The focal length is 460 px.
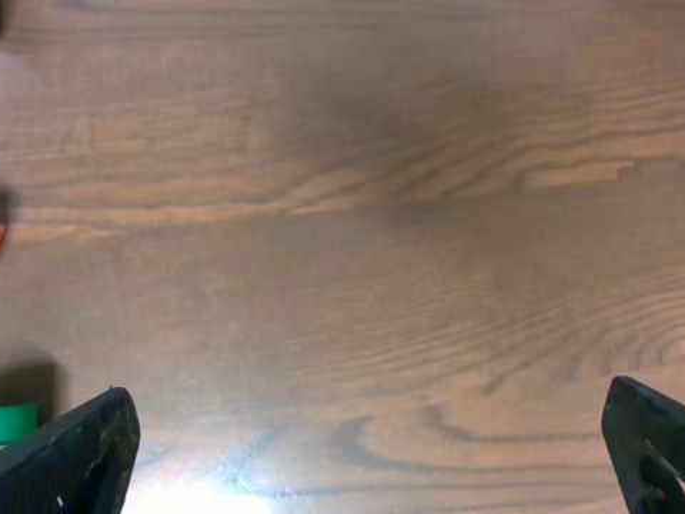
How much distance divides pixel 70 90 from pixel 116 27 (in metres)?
0.077

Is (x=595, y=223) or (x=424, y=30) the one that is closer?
(x=595, y=223)

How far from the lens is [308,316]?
0.395 meters

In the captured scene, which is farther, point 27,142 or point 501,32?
point 501,32

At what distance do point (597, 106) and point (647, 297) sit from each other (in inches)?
7.68

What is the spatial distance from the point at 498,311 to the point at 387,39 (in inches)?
11.34

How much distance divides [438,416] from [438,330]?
70 mm

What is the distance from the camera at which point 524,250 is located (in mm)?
415

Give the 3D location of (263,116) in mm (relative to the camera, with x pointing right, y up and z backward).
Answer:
(-73, 131, -435)

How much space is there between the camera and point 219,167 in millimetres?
422

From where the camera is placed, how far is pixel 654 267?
0.417 metres

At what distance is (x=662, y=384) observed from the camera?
39.3cm

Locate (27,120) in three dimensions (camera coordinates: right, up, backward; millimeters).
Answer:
(-283, 123, -425)

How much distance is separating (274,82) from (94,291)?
247 mm

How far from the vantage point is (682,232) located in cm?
42.6

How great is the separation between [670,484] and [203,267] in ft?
1.208

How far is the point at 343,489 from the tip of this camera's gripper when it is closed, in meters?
0.310

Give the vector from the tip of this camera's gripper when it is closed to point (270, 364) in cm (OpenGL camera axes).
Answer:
(-6.3, -5.4, -29.0)

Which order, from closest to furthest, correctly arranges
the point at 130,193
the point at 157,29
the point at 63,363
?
the point at 63,363 → the point at 130,193 → the point at 157,29

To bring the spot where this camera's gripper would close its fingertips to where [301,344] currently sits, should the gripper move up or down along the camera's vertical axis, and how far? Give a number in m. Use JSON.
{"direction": "down", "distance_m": 0.039}

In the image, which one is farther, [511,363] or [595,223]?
[595,223]

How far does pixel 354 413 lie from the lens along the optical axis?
379 millimetres

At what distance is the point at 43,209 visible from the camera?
40.7 cm

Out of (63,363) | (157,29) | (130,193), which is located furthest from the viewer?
(157,29)

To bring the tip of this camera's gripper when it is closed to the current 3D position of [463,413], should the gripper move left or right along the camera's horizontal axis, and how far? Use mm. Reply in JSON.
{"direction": "right", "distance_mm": 97}

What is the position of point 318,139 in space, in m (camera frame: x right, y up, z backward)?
(-0.021, 0.109, -0.432)

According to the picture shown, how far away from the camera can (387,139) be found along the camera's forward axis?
43.5cm
